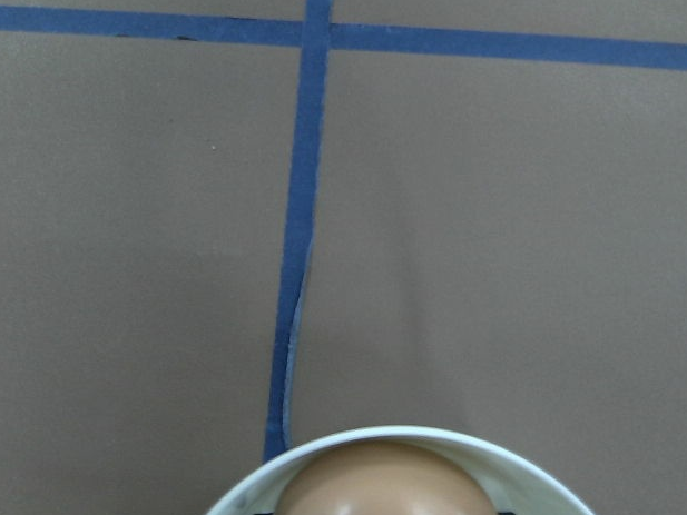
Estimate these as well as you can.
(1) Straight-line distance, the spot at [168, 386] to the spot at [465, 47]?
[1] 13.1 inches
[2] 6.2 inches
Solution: [2] 6.2 inches
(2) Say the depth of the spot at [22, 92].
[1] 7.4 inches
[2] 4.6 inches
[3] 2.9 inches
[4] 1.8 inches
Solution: [1] 7.4 inches
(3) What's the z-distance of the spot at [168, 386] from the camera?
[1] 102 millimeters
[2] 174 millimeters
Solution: [2] 174 millimeters
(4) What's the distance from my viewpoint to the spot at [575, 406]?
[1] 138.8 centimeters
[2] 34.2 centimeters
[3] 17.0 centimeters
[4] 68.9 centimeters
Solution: [3] 17.0 centimeters
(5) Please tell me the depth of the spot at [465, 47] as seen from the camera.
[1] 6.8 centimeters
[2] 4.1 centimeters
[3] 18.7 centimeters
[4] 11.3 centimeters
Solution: [3] 18.7 centimeters
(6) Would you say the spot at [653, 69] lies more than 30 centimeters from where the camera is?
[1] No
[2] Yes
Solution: [1] No
